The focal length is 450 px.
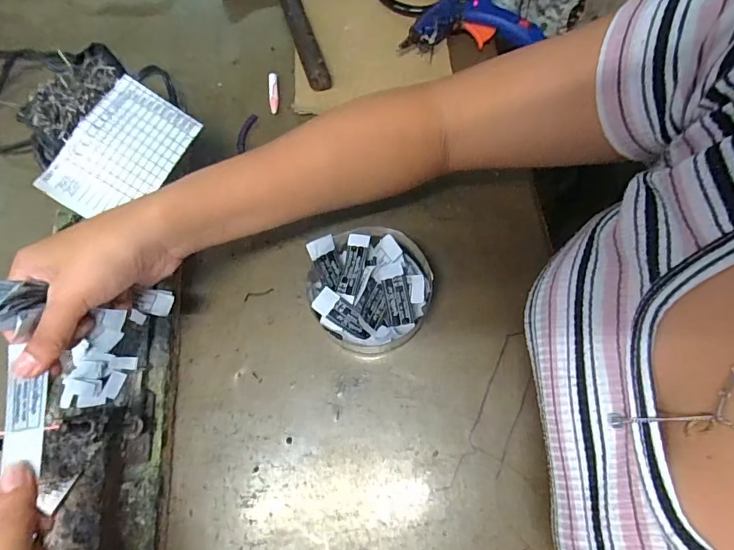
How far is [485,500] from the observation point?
0.337 meters

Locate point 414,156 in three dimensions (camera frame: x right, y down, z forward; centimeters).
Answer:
(3.4, -8.5, 32.2)

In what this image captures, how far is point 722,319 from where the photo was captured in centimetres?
17.9

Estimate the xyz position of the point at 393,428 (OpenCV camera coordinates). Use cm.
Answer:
(2.1, 12.0, 35.2)

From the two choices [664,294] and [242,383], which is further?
[242,383]

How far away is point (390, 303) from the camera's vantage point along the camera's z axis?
14.01 inches

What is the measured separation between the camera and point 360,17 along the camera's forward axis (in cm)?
49.6

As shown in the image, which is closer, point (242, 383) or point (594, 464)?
point (594, 464)

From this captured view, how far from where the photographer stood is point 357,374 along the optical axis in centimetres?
36.8

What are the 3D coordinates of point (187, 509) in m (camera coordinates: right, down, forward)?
(-0.133, 0.176, 0.345)

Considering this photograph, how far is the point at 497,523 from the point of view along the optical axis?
0.331 m

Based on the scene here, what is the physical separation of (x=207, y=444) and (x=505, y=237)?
301mm

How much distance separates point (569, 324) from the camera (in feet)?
0.837

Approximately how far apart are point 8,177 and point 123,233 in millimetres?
277

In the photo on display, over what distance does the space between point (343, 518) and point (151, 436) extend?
0.507 ft

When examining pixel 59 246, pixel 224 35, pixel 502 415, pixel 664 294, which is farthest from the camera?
pixel 224 35

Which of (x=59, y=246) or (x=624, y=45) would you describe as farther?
(x=59, y=246)

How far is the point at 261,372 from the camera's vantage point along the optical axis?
37.4cm

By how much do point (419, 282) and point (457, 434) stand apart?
12.3 centimetres

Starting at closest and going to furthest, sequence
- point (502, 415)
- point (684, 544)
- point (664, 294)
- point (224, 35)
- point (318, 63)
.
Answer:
point (684, 544), point (664, 294), point (502, 415), point (318, 63), point (224, 35)

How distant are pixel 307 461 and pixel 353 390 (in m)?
0.062

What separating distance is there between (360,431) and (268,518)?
0.091m

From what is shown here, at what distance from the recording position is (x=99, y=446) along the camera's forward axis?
12.67 inches
